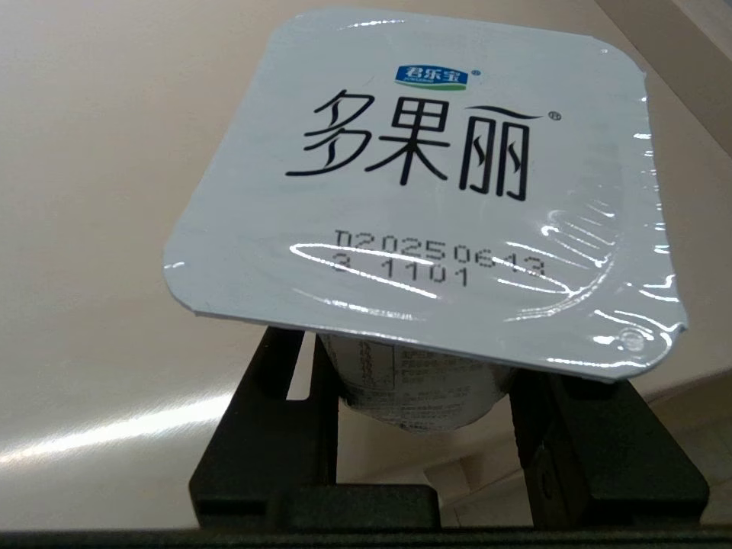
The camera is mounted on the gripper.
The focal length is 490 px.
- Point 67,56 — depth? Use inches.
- 9.0 in.
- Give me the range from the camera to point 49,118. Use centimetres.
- 20.6 cm.
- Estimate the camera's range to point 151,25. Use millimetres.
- 248 mm.
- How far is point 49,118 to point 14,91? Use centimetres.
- 2.4 cm.
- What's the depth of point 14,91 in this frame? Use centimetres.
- 21.3 cm.
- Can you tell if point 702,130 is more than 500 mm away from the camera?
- No.
